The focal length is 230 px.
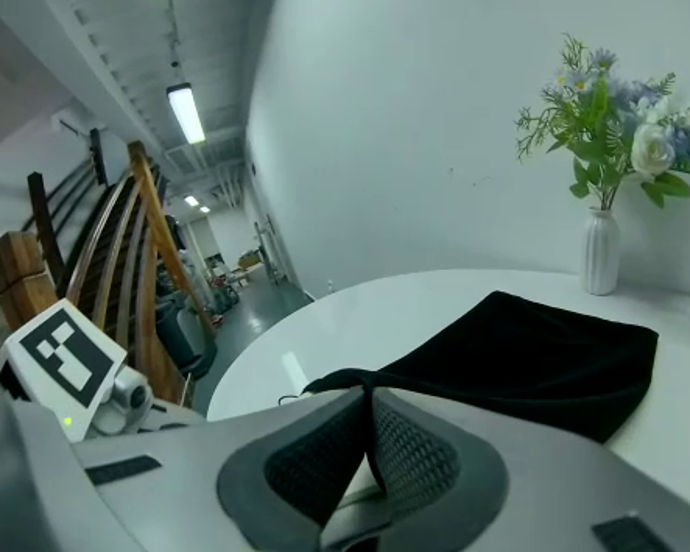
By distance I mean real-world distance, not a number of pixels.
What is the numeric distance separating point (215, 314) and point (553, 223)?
156.75 inches

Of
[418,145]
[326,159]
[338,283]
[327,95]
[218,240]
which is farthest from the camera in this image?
[218,240]

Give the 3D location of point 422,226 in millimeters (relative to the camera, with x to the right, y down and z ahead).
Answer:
(222, -141, 644)

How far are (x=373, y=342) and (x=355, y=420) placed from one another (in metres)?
0.280

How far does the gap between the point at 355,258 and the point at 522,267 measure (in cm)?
82.8

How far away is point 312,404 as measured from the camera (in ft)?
0.294

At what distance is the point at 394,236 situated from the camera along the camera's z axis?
31.16 inches

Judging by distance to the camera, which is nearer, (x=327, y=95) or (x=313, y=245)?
(x=327, y=95)

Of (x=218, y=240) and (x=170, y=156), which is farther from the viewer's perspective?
(x=218, y=240)

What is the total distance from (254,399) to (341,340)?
17.0 centimetres

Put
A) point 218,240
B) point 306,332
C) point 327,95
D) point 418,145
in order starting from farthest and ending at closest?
1. point 218,240
2. point 327,95
3. point 418,145
4. point 306,332

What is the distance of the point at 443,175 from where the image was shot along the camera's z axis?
50.4 cm

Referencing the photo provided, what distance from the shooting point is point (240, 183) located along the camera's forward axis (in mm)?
3996

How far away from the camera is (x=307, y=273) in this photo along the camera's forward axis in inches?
93.30

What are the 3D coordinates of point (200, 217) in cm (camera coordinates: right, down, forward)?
(-274.3, -108.0, 407.1)

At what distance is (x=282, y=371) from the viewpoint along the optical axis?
14.74 inches

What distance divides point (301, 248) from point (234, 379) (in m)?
1.872

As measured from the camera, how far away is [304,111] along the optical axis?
1051mm

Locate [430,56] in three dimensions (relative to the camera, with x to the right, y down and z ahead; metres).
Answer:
(0.176, -0.480, 0.380)

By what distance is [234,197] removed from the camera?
160.17 inches

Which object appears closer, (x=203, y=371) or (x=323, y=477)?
(x=323, y=477)

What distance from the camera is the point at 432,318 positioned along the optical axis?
367mm

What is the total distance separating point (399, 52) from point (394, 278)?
1.890ft
